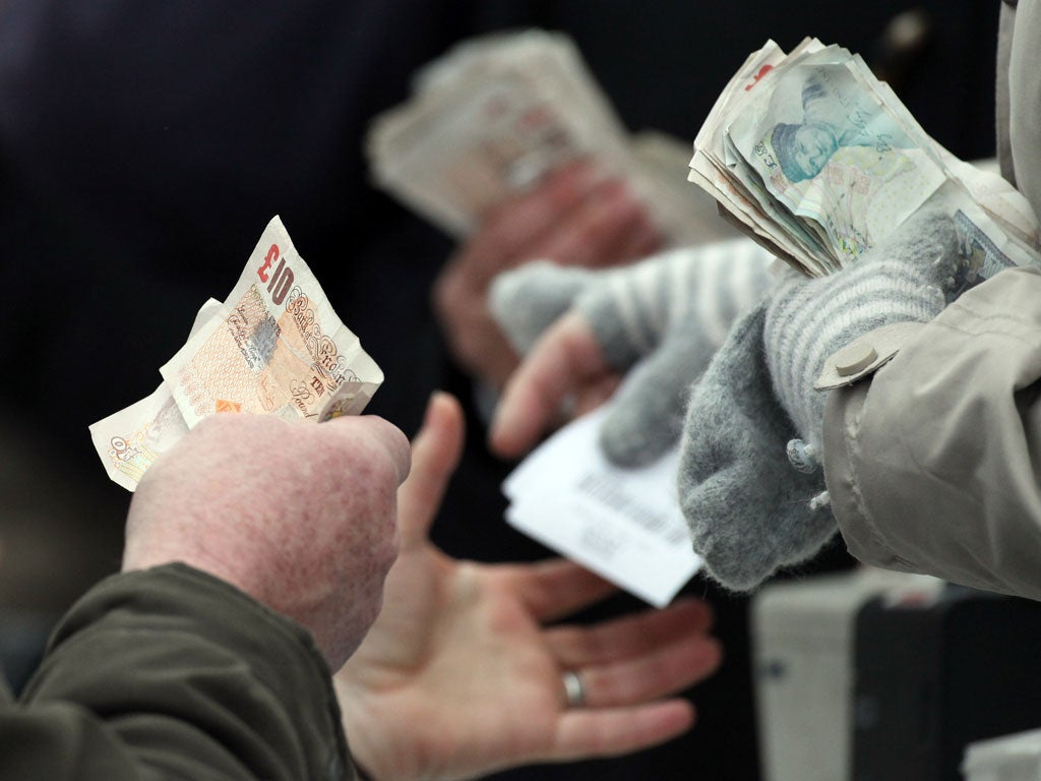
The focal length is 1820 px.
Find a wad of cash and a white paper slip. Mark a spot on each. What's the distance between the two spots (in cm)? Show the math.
Wad of cash: at (513, 135), depth ~ 103.5 cm
White paper slip: at (605, 512), depth ~ 82.2 cm
Offset in the image plane ~ 20.4 cm
Depth offset = 103.5 - 82.2 = 21.3 cm
Straight-line distance = sqrt(offset in the image plane**2 + depth offset**2) = sqrt(20.4**2 + 21.3**2) = 29.5 cm
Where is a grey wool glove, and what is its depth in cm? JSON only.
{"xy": [785, 409], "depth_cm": 60.6}
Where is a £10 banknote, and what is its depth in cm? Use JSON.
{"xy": [247, 362], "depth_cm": 58.4}
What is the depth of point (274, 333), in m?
0.581
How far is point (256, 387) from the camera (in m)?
0.585
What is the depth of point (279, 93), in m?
1.053
